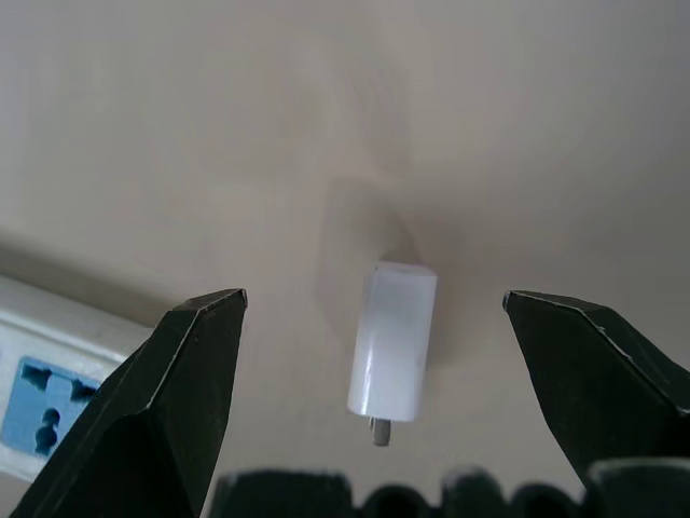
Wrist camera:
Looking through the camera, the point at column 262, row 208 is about 17 cm away.
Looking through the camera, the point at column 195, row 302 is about 9 cm away.
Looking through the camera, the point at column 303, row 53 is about 16 cm away.
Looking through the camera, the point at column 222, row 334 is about 9 cm away.
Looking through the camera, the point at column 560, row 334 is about 8 cm away.
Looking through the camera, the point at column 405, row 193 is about 16 cm away.
